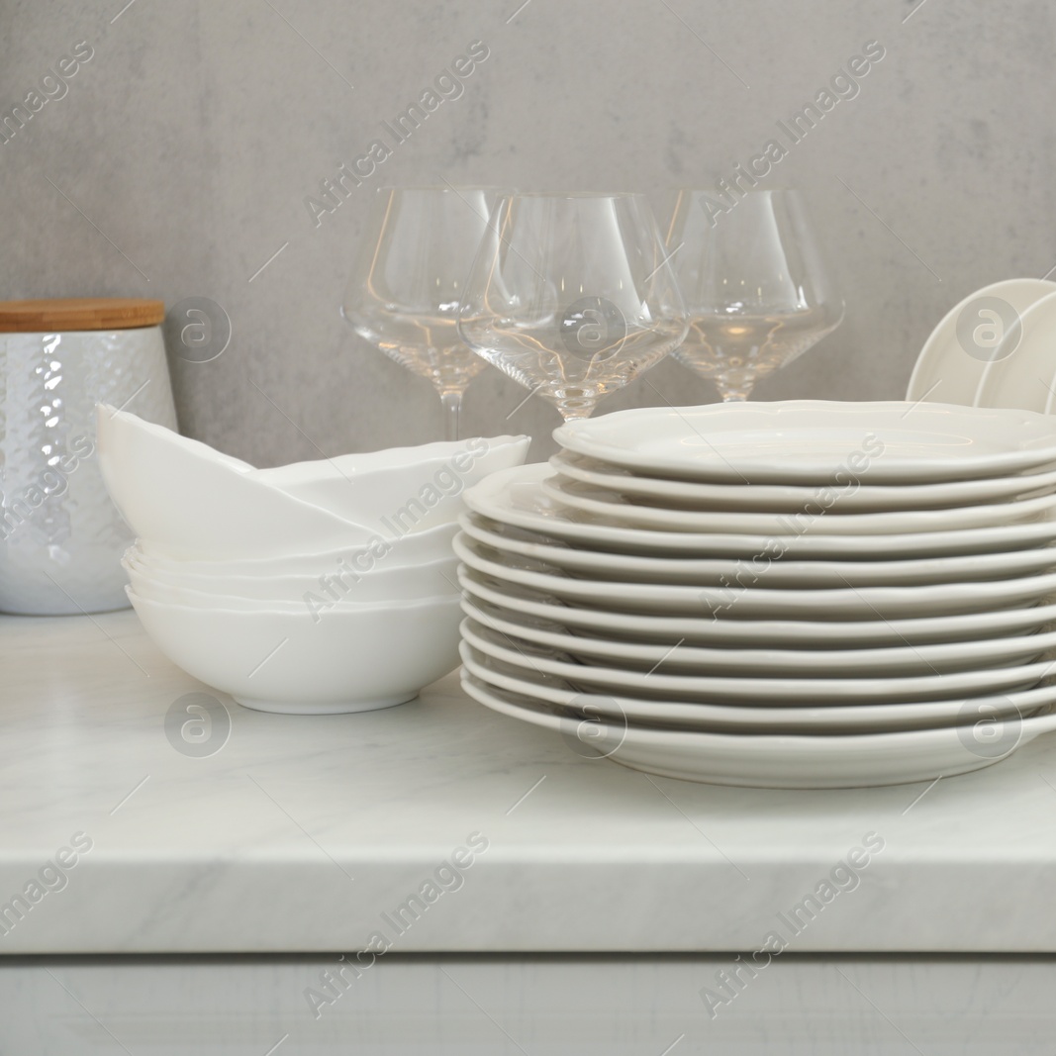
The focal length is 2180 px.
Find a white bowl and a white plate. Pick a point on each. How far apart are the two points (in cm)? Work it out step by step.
White bowl: pixel (298, 585), depth ≈ 84.6 cm
White plate: pixel (797, 602), depth ≈ 74.5 cm
Gap in the image plane ≈ 19.3 cm
Depth gap = 84.6 − 74.5 = 10.1 cm
Straight-line distance = √(gap in the image plane² + depth gap²) = √(19.3² + 10.1²) = 21.8 cm
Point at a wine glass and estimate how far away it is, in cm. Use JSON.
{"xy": [420, 284], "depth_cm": 106.0}
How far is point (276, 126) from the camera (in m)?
1.13
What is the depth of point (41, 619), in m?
1.07
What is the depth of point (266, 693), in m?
0.88
